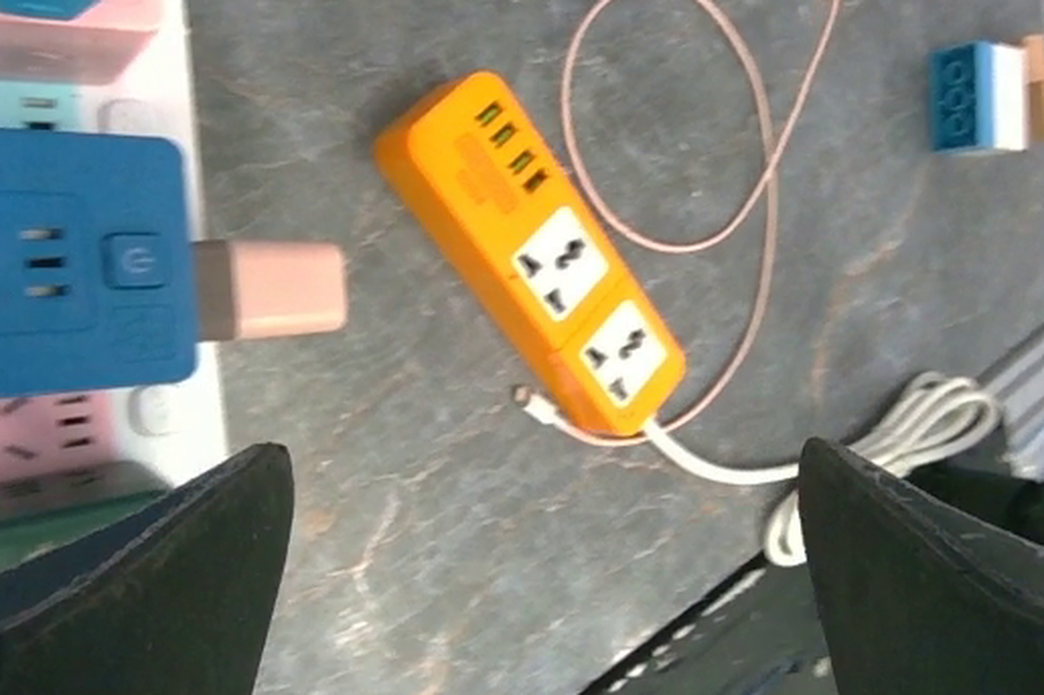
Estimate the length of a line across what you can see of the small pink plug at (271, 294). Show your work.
Real size ~ 2.6 cm
Edges: (271, 242), (271, 337)
Size in pixels = 337 - 242 = 95 px
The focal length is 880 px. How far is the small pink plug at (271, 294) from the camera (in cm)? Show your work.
Depth = focal length * real size / size in pixels = 880 * 2.6 / 95 = 24.1 cm
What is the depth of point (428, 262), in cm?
34.8
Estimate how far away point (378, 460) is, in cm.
33.9
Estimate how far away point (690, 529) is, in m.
0.44
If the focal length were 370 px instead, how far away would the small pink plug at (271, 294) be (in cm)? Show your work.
Depth = focal length * real size / size in pixels = 370 * 2.6 / 95 = 10.1 cm
